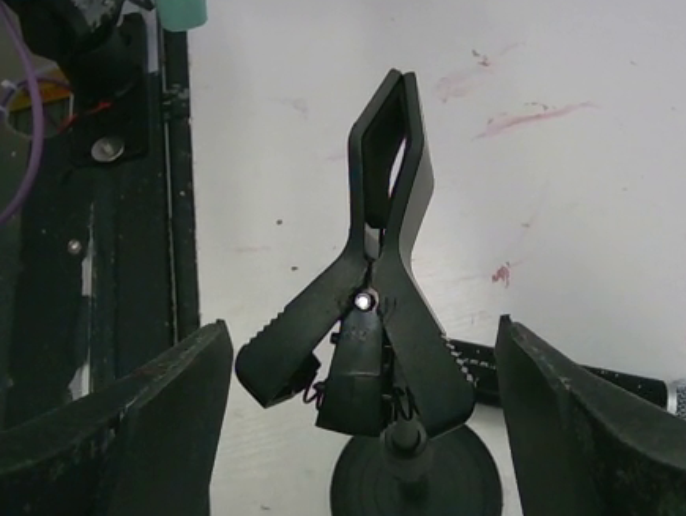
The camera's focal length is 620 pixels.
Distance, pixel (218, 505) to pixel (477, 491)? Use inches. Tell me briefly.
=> roughly 6.7 inches
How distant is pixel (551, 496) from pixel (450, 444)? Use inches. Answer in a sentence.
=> It comes to 12.5 inches.
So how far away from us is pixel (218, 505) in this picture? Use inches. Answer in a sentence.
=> That's 16.3 inches.
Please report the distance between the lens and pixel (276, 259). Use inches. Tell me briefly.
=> 19.8 inches or so.
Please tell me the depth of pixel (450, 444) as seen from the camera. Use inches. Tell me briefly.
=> Depth: 15.9 inches.
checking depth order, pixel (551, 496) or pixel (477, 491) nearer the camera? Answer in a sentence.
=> It looks like pixel (551, 496) is nearer.
